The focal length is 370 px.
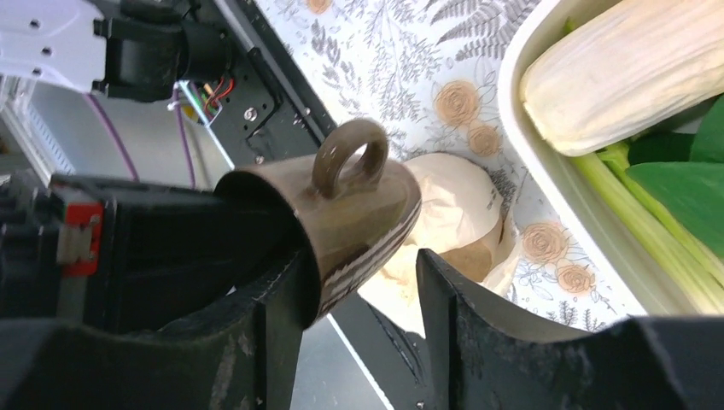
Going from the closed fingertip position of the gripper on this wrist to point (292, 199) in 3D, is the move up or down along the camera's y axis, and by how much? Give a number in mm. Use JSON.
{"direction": "up", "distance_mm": 22}

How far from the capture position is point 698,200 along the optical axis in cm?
19.9

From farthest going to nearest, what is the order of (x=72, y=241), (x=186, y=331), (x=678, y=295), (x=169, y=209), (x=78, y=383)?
(x=678, y=295), (x=169, y=209), (x=72, y=241), (x=186, y=331), (x=78, y=383)

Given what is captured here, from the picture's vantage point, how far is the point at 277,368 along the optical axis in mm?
94

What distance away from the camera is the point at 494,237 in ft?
0.818

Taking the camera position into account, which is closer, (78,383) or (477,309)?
(78,383)

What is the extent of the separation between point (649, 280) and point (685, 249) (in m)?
0.031

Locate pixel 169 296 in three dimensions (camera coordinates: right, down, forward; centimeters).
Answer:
(-6.9, 3.1, 12.9)

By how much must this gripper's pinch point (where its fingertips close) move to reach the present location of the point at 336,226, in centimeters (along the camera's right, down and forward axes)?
(-0.9, -1.2, -2.1)

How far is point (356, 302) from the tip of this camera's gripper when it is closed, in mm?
309

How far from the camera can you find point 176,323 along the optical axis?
0.075 meters

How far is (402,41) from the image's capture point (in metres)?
0.337

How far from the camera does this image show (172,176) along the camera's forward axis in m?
0.538

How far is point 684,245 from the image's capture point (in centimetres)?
25.5

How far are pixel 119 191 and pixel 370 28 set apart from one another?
29.7 centimetres

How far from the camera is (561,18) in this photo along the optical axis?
0.234m

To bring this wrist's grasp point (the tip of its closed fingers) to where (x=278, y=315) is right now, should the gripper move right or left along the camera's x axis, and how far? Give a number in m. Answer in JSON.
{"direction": "left", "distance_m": 0.022}

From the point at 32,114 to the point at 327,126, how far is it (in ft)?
2.112

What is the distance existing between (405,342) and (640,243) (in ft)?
0.845

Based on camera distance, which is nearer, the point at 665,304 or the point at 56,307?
the point at 56,307

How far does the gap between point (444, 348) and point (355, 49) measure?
0.327 meters

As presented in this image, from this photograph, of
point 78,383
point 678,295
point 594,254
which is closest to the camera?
point 78,383

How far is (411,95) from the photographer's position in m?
0.348

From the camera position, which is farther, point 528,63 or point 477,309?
point 528,63

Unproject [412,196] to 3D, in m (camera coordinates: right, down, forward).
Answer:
(0.022, -0.006, 0.172)

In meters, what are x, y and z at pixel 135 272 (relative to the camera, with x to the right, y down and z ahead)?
(-0.072, 0.020, 0.114)

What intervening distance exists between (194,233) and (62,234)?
43 millimetres
